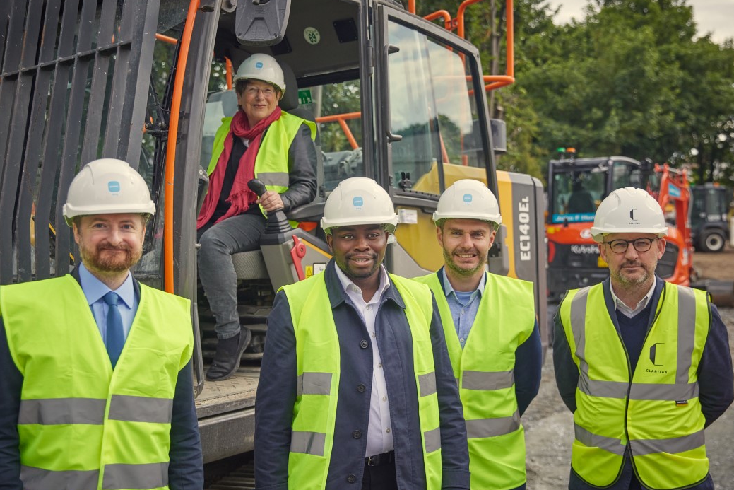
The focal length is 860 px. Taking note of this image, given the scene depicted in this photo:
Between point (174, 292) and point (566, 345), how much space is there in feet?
5.00

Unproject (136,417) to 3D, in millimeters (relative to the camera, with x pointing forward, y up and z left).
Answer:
(2248, -452, 604)

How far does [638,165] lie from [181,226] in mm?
13649

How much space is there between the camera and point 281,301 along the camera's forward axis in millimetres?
2661

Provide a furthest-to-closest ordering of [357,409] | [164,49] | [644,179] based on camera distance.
1. [644,179]
2. [164,49]
3. [357,409]

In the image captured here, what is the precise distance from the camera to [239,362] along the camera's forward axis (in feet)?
13.2

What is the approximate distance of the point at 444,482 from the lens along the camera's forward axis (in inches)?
107

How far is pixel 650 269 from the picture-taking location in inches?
124

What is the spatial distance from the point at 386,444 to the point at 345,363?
279mm

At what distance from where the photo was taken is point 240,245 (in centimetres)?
402

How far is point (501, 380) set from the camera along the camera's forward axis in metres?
3.14

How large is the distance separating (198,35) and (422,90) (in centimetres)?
164

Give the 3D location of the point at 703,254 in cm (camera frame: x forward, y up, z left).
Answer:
(3115, -36, -1204)

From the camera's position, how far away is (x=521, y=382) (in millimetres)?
3242

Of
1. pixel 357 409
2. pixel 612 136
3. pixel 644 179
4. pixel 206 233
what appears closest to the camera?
pixel 357 409

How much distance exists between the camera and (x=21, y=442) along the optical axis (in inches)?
86.7

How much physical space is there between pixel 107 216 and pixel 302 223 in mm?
2136

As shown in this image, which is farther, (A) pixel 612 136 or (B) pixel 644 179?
(A) pixel 612 136

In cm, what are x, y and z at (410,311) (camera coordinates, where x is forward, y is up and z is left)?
(274, -21, -14)

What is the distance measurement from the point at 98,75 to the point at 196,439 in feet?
5.09

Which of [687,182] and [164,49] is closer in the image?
[164,49]

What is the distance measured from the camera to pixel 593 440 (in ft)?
10.2
